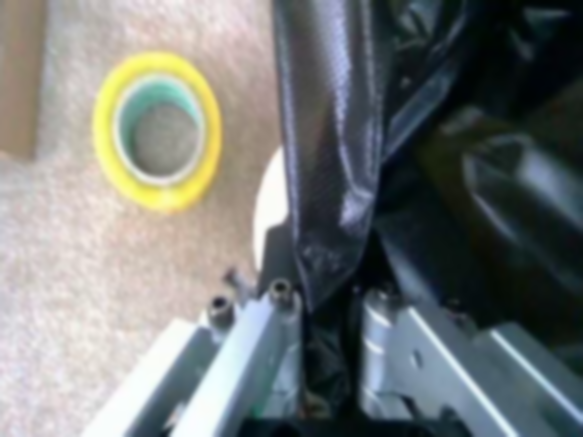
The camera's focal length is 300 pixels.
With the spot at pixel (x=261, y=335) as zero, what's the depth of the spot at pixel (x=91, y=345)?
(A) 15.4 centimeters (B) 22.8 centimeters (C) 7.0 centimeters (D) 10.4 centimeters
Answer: B
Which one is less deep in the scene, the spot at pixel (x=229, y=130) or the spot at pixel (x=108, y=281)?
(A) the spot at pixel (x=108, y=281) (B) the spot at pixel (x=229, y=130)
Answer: A
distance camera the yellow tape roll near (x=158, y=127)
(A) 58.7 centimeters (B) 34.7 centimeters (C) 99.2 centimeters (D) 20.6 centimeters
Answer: B
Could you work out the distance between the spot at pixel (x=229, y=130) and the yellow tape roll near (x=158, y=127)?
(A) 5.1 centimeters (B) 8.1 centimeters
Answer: B
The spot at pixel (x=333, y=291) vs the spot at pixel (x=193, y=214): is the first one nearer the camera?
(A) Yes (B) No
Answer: A
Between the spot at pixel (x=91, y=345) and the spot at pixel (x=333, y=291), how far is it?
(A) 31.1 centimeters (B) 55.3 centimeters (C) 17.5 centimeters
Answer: A
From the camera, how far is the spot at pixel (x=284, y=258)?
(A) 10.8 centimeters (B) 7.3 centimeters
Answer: A
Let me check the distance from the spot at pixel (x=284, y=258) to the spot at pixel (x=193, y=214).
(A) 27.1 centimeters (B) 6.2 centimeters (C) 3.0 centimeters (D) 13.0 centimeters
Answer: A
